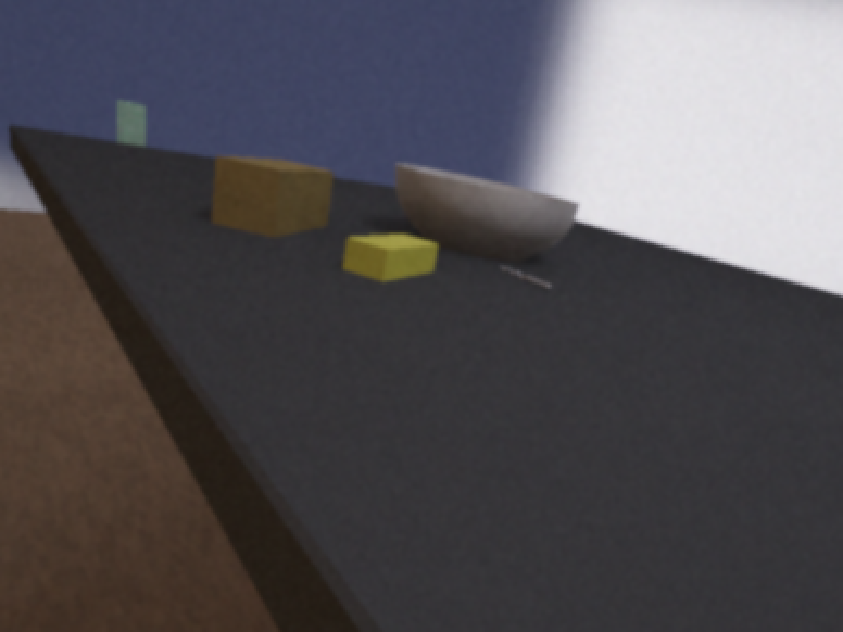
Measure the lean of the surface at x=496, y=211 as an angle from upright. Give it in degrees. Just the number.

14

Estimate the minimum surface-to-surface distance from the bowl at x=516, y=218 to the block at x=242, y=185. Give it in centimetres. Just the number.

5.4

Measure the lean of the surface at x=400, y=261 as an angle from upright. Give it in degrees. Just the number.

0

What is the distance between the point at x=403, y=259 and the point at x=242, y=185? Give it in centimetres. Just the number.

12.8

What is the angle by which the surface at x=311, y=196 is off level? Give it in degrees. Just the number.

90

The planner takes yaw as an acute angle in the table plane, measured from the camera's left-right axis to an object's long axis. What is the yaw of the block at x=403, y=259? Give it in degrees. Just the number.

62

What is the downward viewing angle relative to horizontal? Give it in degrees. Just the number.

15

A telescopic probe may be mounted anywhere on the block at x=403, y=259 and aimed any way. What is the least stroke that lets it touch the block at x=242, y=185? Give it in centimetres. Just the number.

7.5

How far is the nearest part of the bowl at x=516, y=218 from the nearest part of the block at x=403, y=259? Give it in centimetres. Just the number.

7.4

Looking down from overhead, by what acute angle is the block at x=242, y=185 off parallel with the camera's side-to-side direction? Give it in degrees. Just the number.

78

